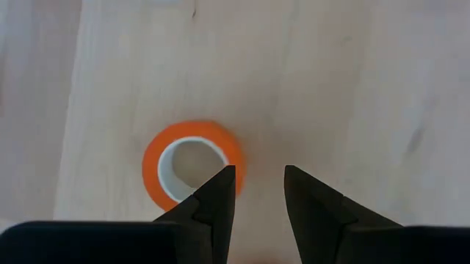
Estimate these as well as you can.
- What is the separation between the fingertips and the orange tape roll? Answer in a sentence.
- Distance from the claw tips to the orange tape roll is estimated at 0.065 meters.
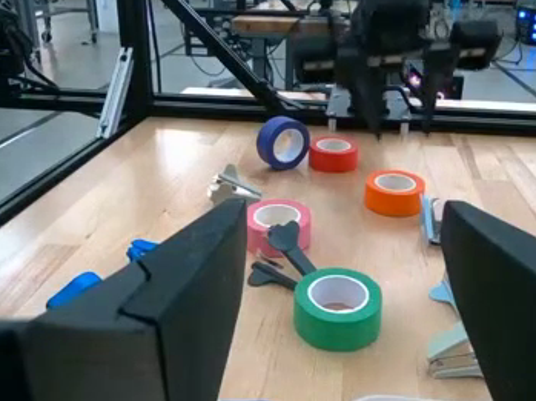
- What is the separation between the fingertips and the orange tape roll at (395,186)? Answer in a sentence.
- Distance from the claw tips to the orange tape roll at (395,186) is estimated at 0.421 meters.
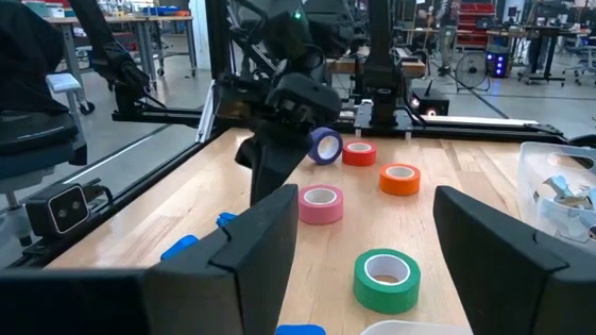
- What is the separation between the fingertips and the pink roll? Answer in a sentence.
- Distance from the claw tips to the pink roll is estimated at 0.356 meters.
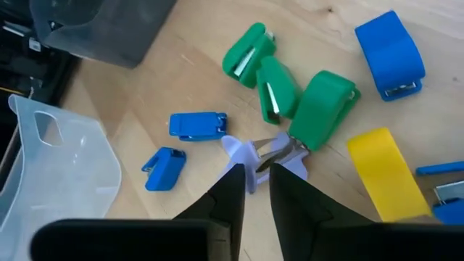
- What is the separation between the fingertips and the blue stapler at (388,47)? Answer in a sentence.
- Distance from the claw tips to the blue stapler at (388,47) is estimated at 0.079 meters.
